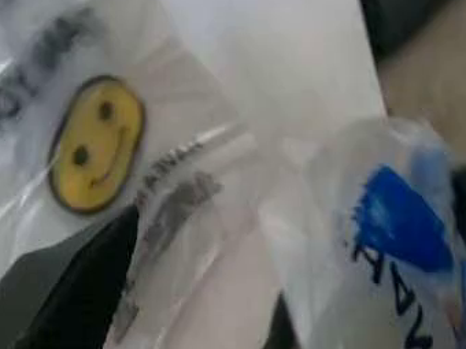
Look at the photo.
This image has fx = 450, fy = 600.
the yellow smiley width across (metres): 0.078
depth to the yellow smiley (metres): 0.455
